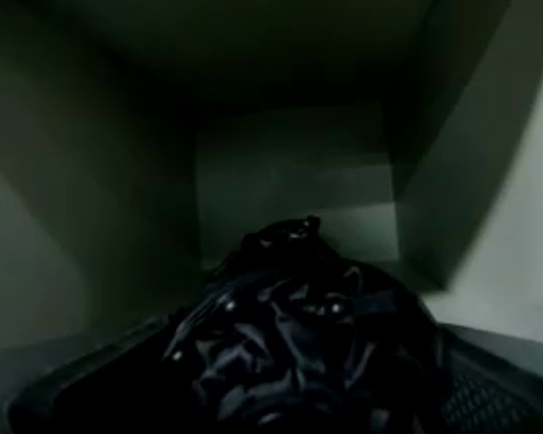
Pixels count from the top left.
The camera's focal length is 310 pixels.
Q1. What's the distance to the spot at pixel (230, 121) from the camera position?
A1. ~17.3 in

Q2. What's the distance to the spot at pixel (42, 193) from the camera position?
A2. ~7.3 in

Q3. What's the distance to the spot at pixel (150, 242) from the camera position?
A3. ~13.0 in

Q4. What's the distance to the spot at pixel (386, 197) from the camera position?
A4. ~16.4 in

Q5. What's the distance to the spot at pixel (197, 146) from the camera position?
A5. ~17.7 in

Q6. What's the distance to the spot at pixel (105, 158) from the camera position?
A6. ~10.0 in

